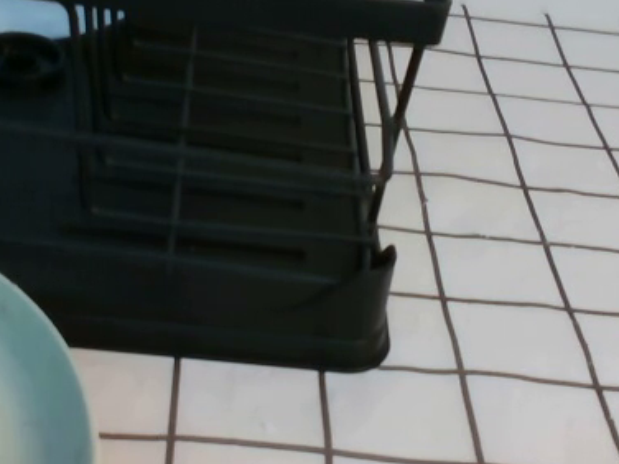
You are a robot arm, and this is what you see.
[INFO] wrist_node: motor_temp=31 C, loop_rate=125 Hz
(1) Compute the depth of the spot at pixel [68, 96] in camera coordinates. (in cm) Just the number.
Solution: 42.9
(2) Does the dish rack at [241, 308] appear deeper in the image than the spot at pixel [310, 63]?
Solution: no
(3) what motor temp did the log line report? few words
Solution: 31 C
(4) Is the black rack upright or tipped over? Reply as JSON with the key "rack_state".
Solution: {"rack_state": "upright"}
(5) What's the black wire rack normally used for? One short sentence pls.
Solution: It's normally used to hold washed dishes while they drain and dry.
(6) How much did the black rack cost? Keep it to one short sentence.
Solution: I can't tell its price from the photo.
